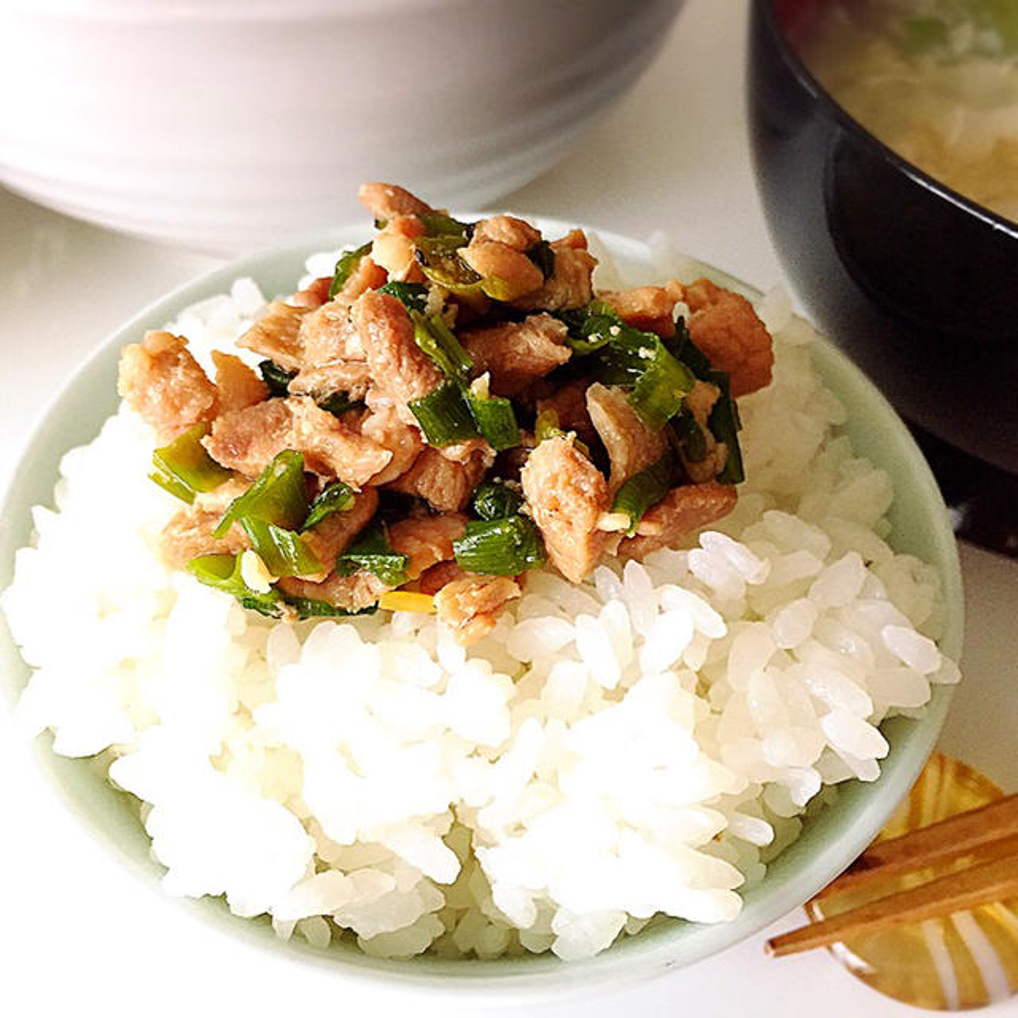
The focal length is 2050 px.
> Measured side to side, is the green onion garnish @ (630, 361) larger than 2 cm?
no
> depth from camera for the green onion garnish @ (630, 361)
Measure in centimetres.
23.8 cm
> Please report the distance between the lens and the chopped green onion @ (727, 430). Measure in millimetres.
246 mm
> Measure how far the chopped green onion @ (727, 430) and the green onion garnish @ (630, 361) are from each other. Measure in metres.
0.016 m
